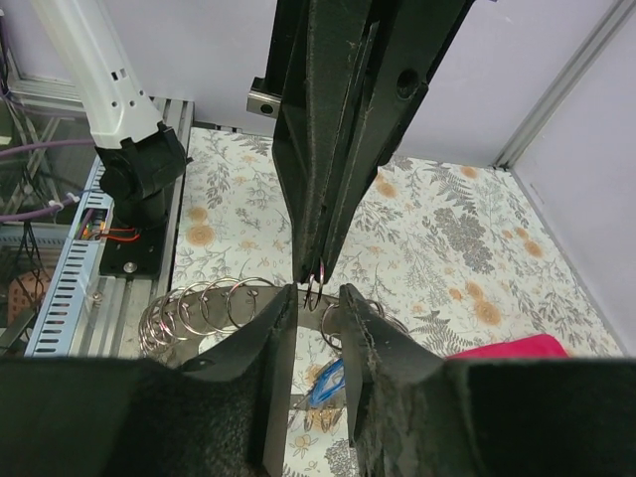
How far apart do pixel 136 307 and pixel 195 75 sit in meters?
0.46

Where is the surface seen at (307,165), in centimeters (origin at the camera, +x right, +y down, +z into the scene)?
(-0.6, -3.1, 15.4)

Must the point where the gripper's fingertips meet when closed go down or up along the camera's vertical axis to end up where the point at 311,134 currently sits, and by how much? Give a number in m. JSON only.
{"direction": "up", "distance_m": 0.057}

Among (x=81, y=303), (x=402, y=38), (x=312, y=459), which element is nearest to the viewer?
(x=402, y=38)

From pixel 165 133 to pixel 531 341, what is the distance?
57.6 centimetres

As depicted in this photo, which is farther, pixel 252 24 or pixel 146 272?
pixel 252 24

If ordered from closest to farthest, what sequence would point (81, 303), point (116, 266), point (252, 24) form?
point (81, 303), point (116, 266), point (252, 24)

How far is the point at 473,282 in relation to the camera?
2.089 feet

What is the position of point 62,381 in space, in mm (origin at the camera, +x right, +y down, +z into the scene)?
(-22, 12, 33)

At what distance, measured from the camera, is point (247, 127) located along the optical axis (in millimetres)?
805

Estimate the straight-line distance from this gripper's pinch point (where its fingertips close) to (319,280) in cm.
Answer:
0.5

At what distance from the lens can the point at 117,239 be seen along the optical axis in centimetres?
50.0

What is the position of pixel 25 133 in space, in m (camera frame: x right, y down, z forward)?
(-0.456, -0.169, 0.592)

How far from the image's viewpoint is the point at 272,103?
0.19m

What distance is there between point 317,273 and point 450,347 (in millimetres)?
454

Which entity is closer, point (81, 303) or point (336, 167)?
point (336, 167)

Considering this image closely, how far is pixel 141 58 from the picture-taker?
0.67 m

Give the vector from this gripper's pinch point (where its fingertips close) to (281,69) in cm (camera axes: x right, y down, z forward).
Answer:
(-1.8, -9.9, 2.9)

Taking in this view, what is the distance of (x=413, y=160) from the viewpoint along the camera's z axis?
2.681ft

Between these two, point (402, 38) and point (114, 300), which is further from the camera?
point (114, 300)

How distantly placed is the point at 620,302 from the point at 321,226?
29.33 inches

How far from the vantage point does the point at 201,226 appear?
0.56 metres

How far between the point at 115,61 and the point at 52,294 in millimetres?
270

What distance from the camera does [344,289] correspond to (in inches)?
5.47

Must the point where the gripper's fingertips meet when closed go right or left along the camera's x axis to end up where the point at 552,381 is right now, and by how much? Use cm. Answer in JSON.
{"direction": "right", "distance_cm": 2.0}

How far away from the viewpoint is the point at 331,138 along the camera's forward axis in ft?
0.46

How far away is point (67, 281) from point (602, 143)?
35.24 inches
